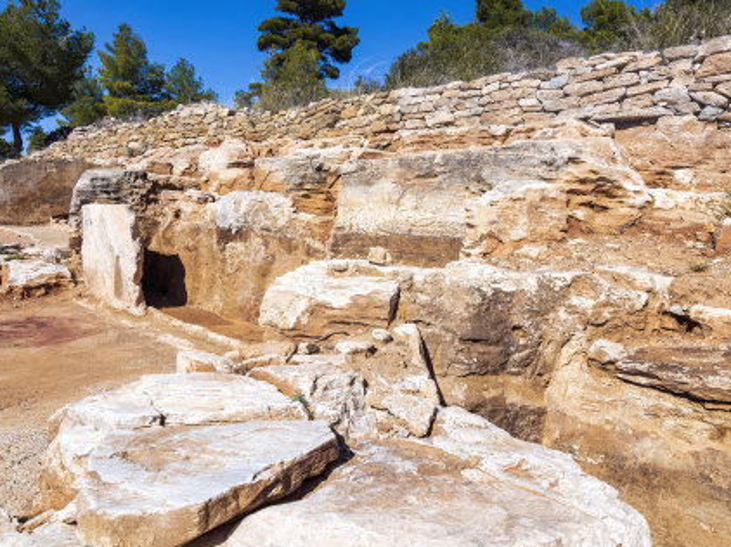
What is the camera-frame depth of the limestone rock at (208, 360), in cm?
277.9
